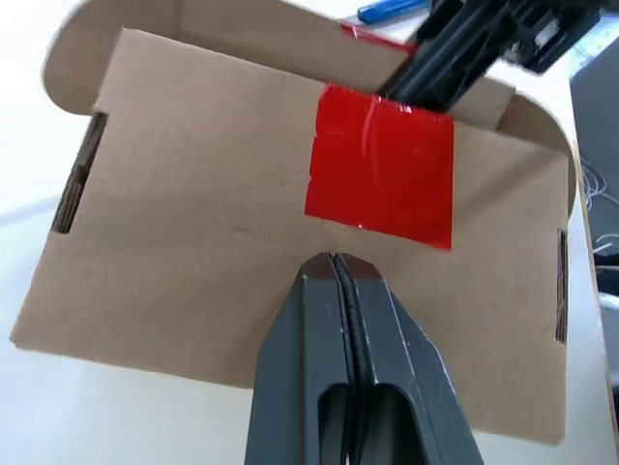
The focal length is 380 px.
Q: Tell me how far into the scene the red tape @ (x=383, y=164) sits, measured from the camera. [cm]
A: 12 cm.
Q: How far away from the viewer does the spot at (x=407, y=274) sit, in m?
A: 0.11 m.
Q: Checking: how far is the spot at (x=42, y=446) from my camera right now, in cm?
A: 11 cm.
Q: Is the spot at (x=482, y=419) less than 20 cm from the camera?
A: Yep.
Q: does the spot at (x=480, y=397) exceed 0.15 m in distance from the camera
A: Nope.
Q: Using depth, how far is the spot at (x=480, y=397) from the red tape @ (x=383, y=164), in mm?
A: 71 mm.
